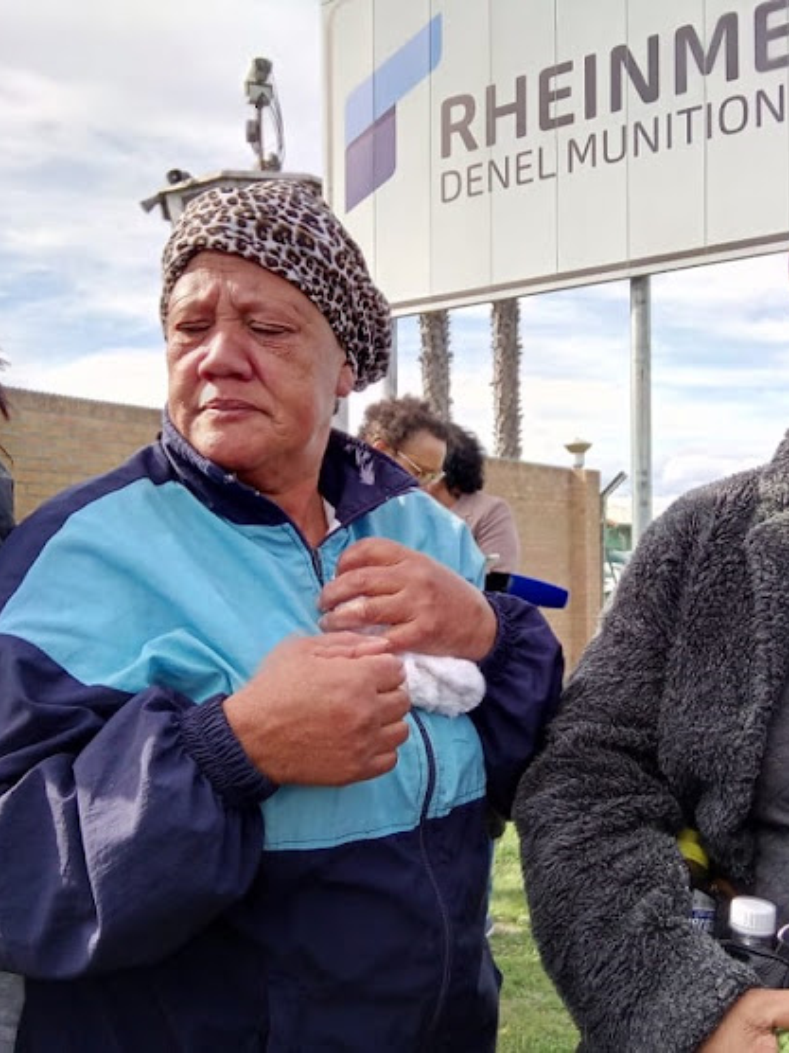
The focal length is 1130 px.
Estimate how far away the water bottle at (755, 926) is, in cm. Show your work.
Opposite edges: (754, 896), (754, 950)
True span ~ 7.0 cm
Apparent span = 950 - 896 = 54 px
Depth = focal length * true span / apparent span = 1130 * 7.0 / 54 = 146.5 cm
